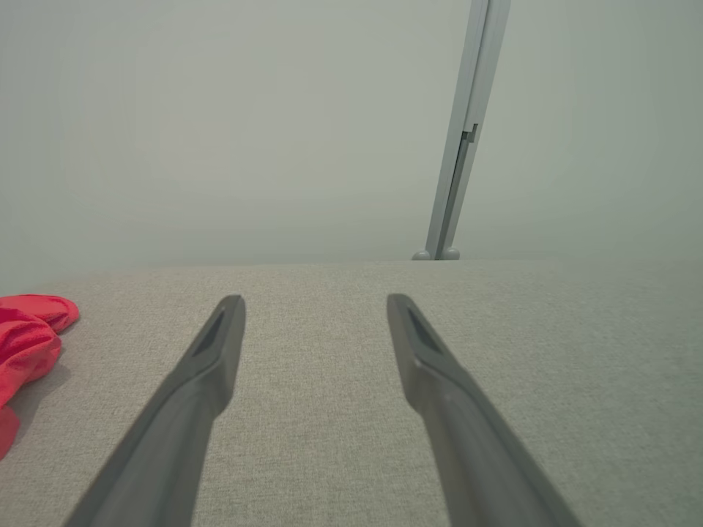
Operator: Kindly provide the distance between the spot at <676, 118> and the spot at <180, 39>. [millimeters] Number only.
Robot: 954
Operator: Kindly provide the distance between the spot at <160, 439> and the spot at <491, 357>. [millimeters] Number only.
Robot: 305
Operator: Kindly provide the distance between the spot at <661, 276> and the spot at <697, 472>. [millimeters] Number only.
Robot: 361
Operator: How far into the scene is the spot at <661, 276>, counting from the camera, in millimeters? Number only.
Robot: 517
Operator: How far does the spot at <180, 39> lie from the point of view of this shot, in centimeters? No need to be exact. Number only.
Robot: 55
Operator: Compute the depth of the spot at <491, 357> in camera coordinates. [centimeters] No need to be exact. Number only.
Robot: 32
